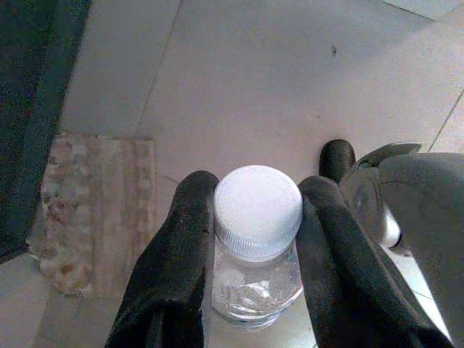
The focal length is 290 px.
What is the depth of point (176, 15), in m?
0.61
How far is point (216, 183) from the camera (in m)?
0.09
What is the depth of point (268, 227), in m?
0.08
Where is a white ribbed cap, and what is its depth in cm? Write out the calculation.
Position in the image: (258, 201)
Edge pixels: (258, 165), (258, 261)
Span in pixels = 261 - 165 = 96 px
Actual span: about 2.9 cm
Depth = focal length * actual span / span in pixels = 290 * 2.9 / 96 = 8.8 cm
